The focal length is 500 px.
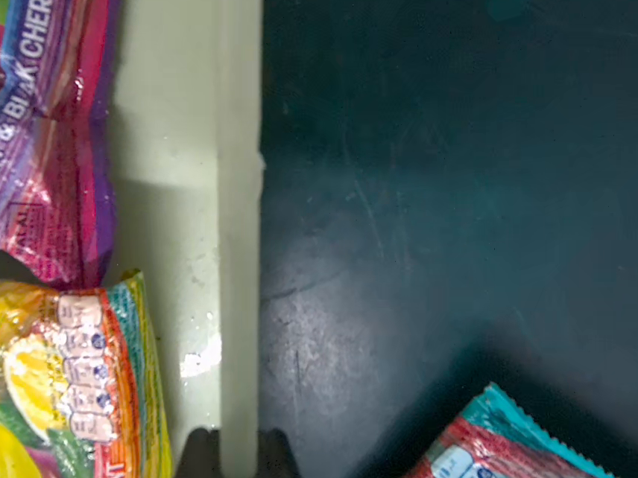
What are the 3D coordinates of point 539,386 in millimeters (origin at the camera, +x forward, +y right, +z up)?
(183, 68, -42)

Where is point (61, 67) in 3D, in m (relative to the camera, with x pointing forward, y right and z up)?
(0.118, -0.067, 0.042)

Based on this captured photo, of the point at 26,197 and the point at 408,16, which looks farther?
the point at 408,16

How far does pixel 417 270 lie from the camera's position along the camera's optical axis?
168 mm

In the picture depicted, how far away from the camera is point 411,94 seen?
15.0cm

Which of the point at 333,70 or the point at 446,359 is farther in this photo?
the point at 446,359

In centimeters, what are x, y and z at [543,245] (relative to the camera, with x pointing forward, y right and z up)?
(16.7, 6.5, 0.0)

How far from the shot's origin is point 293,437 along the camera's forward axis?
0.185 metres

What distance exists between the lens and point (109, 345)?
0.138 meters

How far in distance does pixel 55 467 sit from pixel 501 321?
0.145 m

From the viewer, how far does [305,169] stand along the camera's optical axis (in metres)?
0.155

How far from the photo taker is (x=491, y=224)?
6.47 inches

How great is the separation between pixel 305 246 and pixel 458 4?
3.11 inches

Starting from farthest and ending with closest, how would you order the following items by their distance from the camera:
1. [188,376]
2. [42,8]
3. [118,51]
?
[188,376] > [118,51] > [42,8]

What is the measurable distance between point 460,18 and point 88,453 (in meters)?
0.161

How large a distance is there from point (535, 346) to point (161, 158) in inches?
5.10

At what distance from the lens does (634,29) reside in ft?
0.489

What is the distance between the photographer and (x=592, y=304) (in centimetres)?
17.4

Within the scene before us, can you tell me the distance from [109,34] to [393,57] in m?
0.081

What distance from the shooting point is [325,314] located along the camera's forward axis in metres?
0.171

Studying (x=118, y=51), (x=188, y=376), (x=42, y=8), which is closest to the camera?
(x=42, y=8)

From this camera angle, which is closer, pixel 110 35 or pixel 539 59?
pixel 110 35

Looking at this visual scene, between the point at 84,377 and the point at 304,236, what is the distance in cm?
7.7
